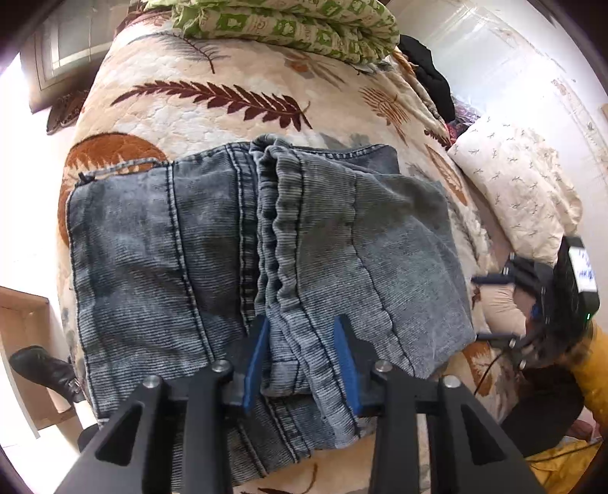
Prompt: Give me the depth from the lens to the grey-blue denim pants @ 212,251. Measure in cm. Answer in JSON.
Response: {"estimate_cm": 10.7}

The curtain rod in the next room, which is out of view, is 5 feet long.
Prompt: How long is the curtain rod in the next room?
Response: The curtain rod in the next room is 5 feet long.

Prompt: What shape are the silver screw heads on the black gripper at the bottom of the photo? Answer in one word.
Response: Round

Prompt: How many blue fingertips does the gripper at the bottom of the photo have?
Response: Two blue fingertips

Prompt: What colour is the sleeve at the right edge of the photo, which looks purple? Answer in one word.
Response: Yellow

